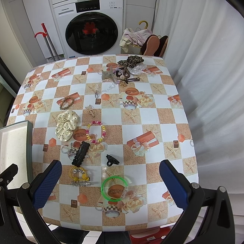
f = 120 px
distance camera the leopard bow at column 130, row 61
Roughly is fine. Write numbers in words.
Answer:
forty-eight centimetres
between the checkered table at column 161, row 116 and the cream dotted scrunchie at column 66, row 124 which is further from camera
Answer:
the checkered table
what depth is the spot at column 71, row 61 at
Roughly is fine. Write numbers in words.
Answer:
fifty centimetres
Between the spot at column 199, row 143 and the washing machine at column 92, row 31, which is further from where the shot was taken?
Answer:
the washing machine at column 92, row 31
